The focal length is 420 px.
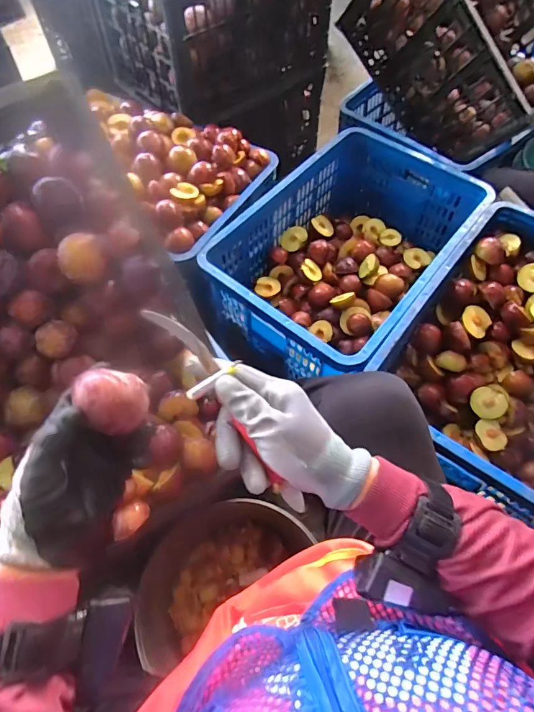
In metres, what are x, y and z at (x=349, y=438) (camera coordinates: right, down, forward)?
(0.095, 0.095, 0.475)

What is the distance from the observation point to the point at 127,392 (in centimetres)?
33.4

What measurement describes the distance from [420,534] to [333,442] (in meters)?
0.092

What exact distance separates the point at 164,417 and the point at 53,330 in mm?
173

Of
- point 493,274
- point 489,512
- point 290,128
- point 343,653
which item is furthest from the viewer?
point 290,128

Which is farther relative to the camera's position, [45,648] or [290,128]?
[290,128]

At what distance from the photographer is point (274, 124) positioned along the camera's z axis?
1.158 metres

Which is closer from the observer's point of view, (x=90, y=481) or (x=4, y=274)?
(x=90, y=481)

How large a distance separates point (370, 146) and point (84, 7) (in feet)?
2.564

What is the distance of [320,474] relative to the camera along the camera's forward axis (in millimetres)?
317

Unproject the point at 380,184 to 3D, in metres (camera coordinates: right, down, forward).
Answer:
(0.271, -0.409, 0.994)

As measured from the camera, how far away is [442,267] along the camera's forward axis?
0.748 meters

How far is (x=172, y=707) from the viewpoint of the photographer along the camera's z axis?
1.225 feet

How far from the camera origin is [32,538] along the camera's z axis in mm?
306

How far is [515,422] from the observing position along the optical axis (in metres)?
0.774

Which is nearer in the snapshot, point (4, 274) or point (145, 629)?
point (4, 274)

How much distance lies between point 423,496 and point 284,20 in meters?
1.043

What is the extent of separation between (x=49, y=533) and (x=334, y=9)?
234.0cm

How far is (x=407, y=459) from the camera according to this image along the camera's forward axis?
0.466m

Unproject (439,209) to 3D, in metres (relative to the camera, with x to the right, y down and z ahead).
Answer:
(0.395, -0.334, 0.949)

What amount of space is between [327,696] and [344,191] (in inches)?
39.84

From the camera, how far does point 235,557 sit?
673 millimetres

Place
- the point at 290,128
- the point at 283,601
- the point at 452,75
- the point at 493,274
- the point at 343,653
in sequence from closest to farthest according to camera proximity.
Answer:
the point at 343,653 < the point at 283,601 < the point at 493,274 < the point at 452,75 < the point at 290,128
